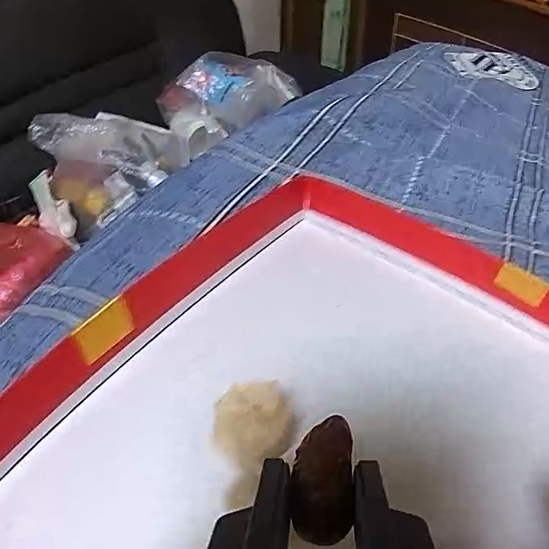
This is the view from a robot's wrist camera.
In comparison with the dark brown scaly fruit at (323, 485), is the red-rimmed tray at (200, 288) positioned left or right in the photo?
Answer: Left
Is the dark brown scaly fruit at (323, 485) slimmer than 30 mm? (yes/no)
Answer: Yes
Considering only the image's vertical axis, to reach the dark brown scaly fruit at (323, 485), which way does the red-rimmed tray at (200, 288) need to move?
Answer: Down
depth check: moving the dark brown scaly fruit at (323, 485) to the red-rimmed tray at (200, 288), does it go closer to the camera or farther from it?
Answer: Farther
